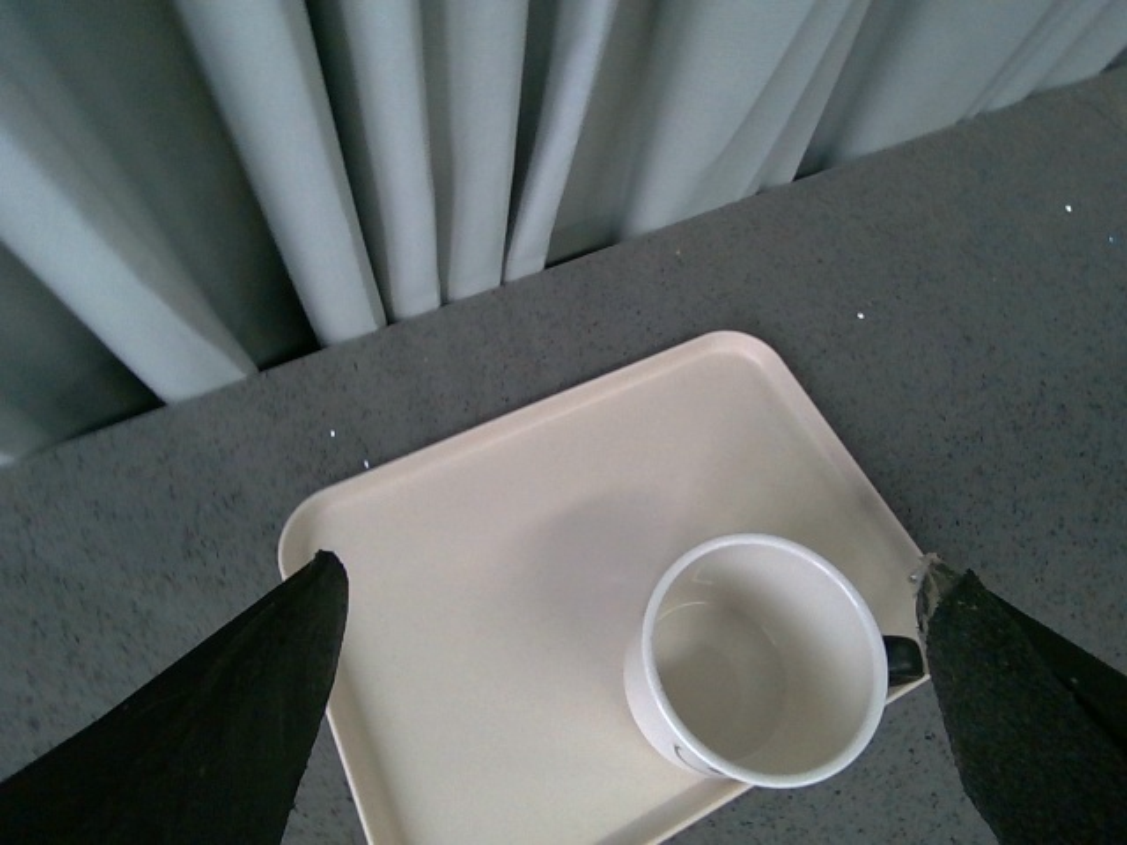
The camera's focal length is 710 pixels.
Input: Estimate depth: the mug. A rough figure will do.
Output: The mug appears at a camera distance of 35 cm.
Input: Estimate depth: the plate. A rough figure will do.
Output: The plate appears at a camera distance of 38 cm.
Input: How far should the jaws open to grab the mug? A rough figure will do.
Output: The span of the mug from edge to edge is 9 cm.
